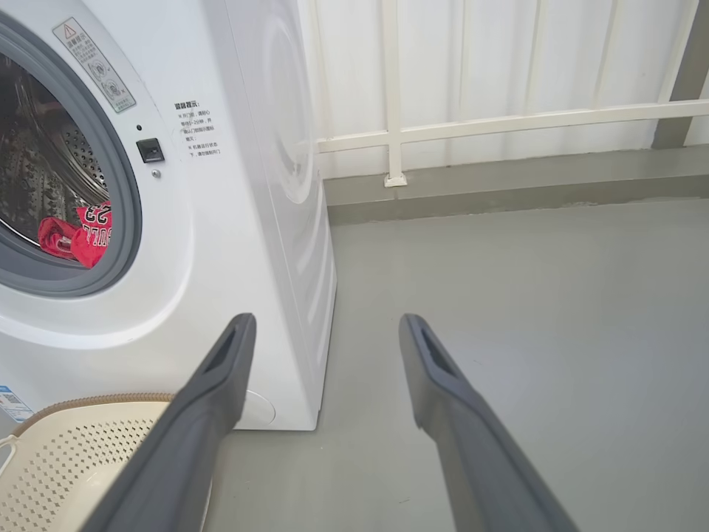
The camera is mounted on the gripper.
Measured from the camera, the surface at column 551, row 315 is 71.5 cm away.
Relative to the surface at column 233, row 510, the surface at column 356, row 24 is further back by 48.2 cm.
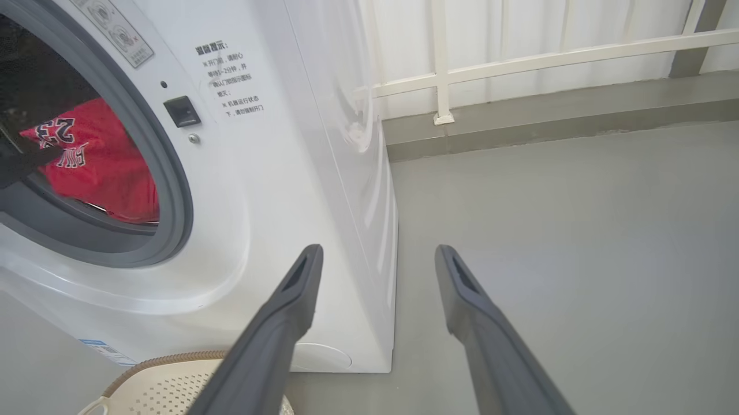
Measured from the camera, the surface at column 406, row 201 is 80.2 cm away.
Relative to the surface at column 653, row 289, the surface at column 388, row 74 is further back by 48.8 cm.
